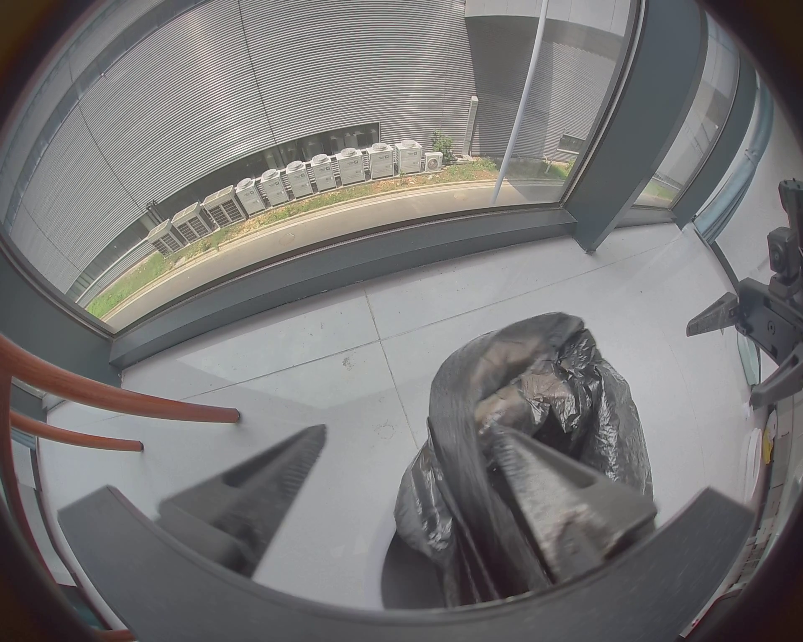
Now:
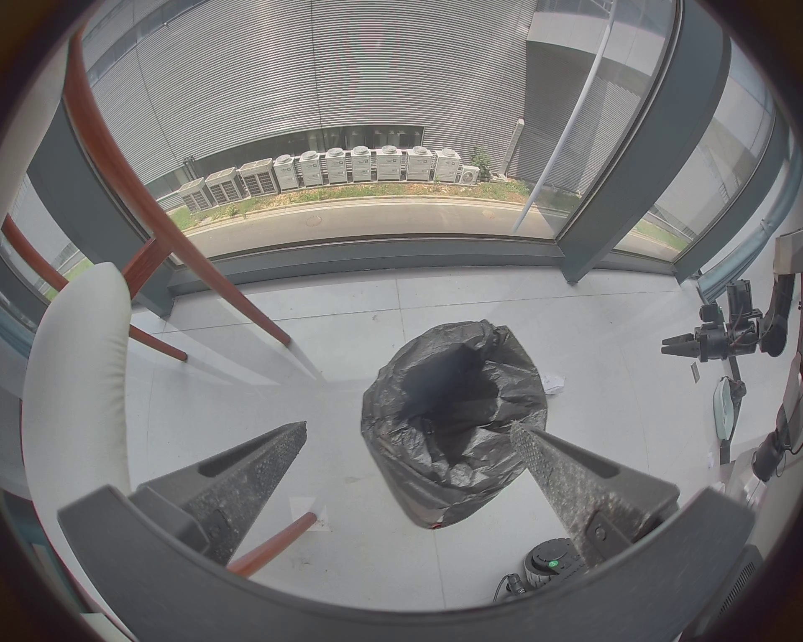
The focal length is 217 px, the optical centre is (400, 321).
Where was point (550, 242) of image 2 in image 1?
[554, 206]
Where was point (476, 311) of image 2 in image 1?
[488, 318]
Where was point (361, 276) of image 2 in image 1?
[318, 302]
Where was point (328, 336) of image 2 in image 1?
[288, 401]
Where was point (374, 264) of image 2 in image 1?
[333, 282]
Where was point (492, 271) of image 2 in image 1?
[496, 257]
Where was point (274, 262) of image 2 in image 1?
[204, 309]
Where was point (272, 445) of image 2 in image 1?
on the gripper
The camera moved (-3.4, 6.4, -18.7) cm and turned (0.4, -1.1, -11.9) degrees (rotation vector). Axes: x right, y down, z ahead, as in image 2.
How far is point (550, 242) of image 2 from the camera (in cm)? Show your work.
Same point in image 1: (554, 206)
Lens distortion: too large to triangulate
Depth by eye: about 70.9 cm
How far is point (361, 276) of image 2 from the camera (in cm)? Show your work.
Same point in image 1: (318, 302)
Lens distortion: small
With the camera's turn undone = (318, 302) rotated by (-0.4, 1.1, 11.9) degrees = (328, 288)
Parallax in x = 328 - 361 = -33 px
Pixels from centre = 328 - 400 = -72 px
Depth = (focal length * move right - pixels from centre * move ahead) / parallax = (217 * (-3.4) - (-72) * (-18.7)) / (-33) = (-737.8 - 1346.4) / (-33) = -2084.2 / (-33) = 63.2 cm
